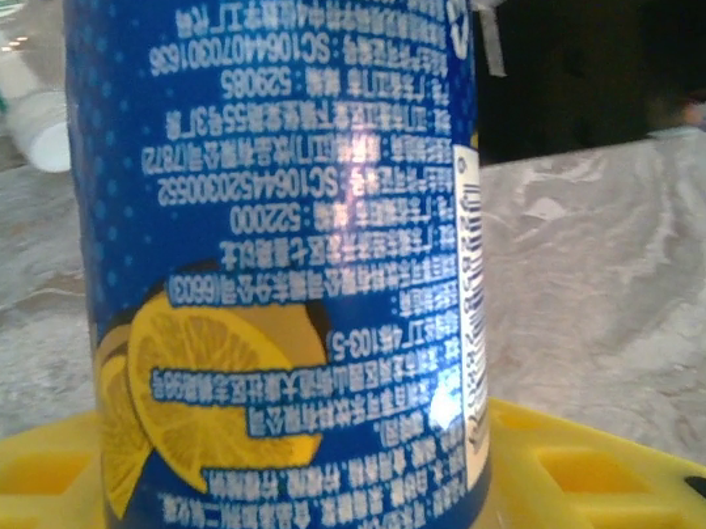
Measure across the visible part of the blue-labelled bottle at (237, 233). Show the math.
True size ≈ 5.1 cm
Edge pixels: (83, 243), (479, 219)
Size in the image = sqrt((479 - 83)^2 + (243 - 219)^2) = 397 px
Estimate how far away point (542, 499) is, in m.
0.06
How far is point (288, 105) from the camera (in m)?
0.05
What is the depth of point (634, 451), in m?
0.07
